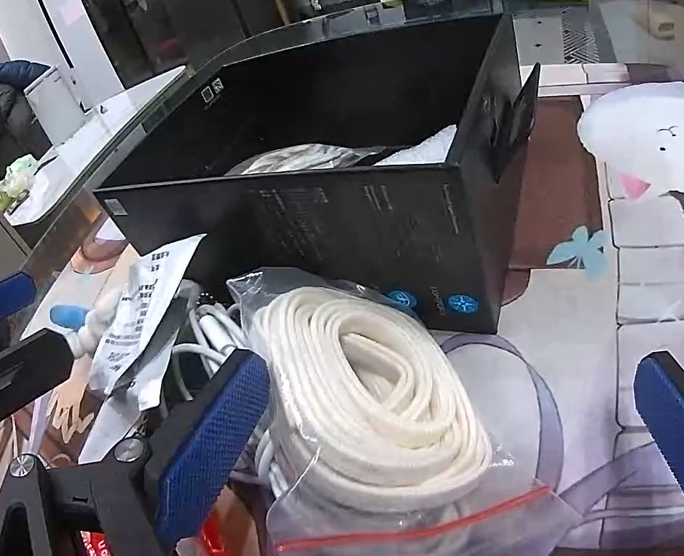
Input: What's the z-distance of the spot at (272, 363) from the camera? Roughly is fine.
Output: 12 cm
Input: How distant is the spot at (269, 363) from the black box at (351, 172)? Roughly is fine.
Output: 6 cm
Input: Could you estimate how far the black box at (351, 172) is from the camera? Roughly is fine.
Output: 12 cm
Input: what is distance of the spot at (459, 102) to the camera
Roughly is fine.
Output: 21 cm
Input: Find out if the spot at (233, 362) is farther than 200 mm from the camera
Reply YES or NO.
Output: NO
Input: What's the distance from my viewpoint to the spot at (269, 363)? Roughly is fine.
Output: 12 cm
